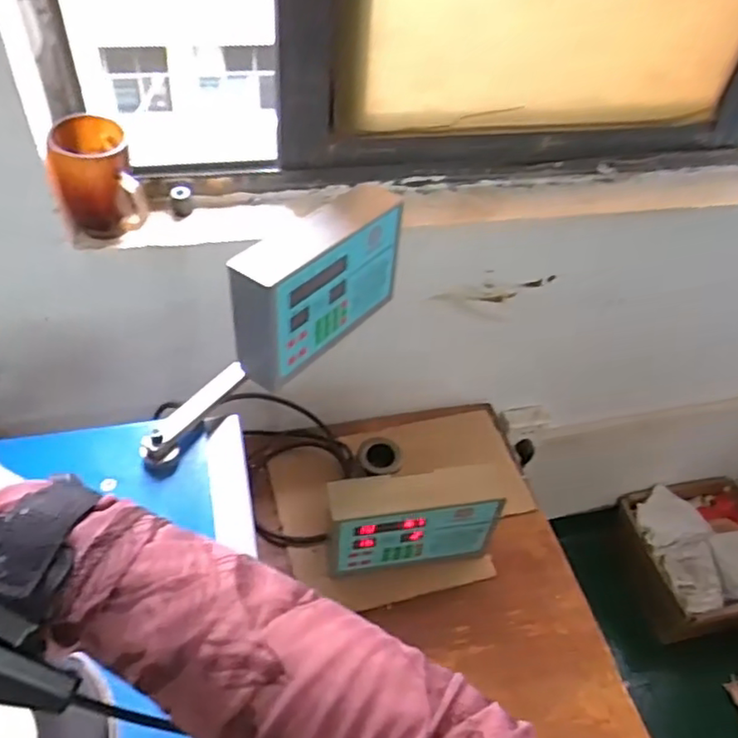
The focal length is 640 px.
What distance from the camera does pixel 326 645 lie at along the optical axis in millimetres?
243

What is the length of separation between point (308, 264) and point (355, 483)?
0.944 feet

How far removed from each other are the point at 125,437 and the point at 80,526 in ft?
1.62

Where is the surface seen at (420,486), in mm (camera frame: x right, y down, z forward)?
(64, 145, 795)

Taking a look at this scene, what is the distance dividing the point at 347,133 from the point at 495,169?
0.21 metres

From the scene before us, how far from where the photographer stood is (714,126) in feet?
2.96

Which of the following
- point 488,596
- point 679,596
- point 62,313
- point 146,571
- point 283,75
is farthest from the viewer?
point 679,596

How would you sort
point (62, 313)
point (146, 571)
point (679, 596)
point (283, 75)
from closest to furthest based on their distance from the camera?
point (146, 571) < point (283, 75) < point (62, 313) < point (679, 596)

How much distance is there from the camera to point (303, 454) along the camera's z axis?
98.6 centimetres

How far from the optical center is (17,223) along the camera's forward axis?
68.9 centimetres

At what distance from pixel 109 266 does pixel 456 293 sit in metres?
0.48

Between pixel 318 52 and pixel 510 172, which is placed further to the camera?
pixel 510 172

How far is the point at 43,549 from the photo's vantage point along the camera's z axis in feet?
0.78

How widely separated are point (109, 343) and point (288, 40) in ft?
1.48

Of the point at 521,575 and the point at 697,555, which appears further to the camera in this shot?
the point at 697,555

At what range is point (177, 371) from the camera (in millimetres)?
947

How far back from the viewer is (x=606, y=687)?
799 mm

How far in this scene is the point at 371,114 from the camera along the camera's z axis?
79.4 centimetres

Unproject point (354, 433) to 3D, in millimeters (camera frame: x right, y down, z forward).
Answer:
(-24, 105, 1053)

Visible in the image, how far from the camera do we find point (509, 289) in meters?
0.94

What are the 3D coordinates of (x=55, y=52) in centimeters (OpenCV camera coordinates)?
(-32.0, -32.4, 65.8)

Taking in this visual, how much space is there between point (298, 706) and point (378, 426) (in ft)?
2.76

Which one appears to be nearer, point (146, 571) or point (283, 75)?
point (146, 571)
